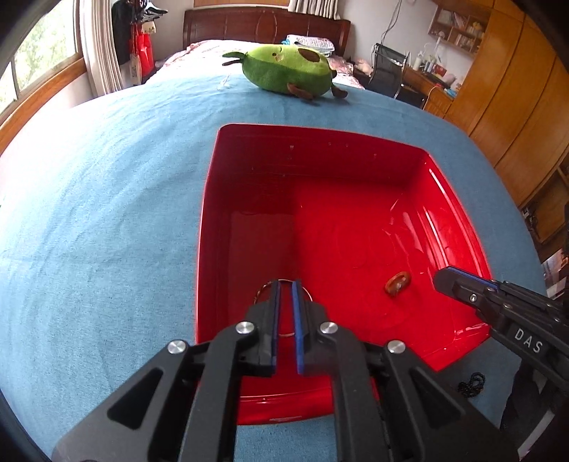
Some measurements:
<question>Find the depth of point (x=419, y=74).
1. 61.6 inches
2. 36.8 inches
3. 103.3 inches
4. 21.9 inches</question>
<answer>1. 61.6 inches</answer>
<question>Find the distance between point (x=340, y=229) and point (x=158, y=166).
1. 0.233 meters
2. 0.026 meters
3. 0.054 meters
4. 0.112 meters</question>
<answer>1. 0.233 meters</answer>
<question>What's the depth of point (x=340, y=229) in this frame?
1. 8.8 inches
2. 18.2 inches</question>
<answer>1. 8.8 inches</answer>
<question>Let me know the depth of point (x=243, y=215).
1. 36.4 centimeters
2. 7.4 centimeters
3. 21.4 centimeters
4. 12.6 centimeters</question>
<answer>3. 21.4 centimeters</answer>
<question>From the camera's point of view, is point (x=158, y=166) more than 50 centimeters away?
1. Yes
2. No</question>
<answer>2. No</answer>
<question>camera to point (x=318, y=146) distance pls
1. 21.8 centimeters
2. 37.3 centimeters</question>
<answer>1. 21.8 centimeters</answer>
